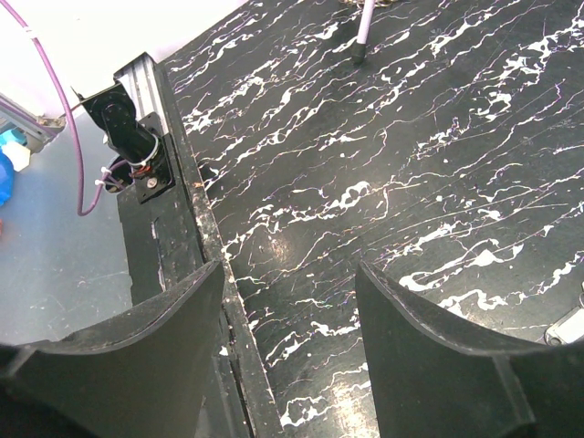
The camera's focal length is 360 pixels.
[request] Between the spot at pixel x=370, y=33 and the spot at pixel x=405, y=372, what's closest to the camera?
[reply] spot at pixel x=405, y=372
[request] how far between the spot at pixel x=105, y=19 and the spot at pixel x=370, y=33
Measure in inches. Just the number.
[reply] 21.3
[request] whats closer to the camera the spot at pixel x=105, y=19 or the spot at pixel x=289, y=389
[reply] spot at pixel x=289, y=389
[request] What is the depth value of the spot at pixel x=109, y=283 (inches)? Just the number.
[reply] 20.9
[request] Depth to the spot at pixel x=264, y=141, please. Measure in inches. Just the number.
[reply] 20.9
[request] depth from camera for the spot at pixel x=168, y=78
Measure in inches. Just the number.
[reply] 28.2
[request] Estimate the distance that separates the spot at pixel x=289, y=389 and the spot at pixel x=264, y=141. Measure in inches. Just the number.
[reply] 13.3
